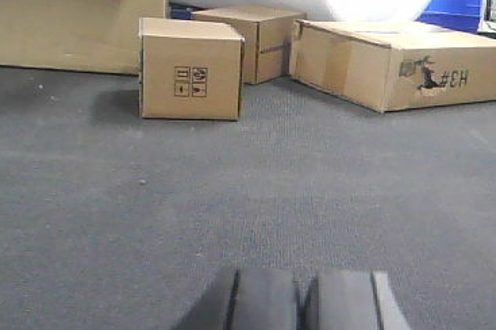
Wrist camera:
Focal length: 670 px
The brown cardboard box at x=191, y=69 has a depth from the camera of 743 mm.
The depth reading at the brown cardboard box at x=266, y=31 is 963 mm.
